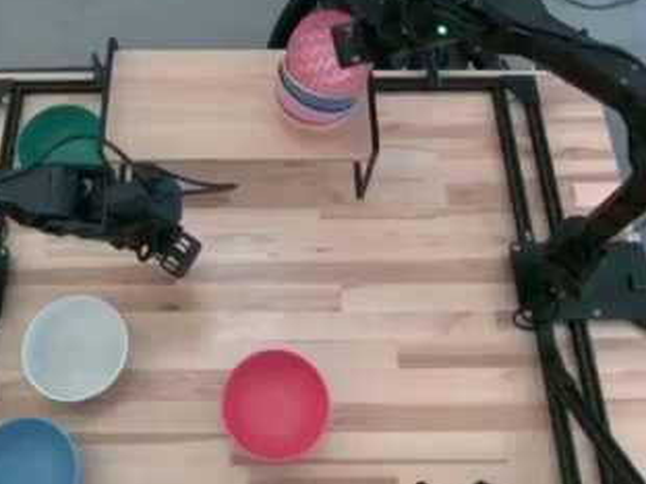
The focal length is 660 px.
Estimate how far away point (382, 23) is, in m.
0.85
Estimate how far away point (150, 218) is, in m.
0.76
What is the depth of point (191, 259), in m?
0.85
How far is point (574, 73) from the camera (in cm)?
68.6
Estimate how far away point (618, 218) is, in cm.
79.6
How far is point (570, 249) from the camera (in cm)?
89.3
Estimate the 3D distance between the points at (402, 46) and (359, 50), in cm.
5.9
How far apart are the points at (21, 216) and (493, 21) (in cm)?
55.0
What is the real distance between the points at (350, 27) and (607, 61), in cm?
28.8
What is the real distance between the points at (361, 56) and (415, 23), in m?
0.07
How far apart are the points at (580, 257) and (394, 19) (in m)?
0.41
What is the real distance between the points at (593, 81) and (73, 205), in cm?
56.6
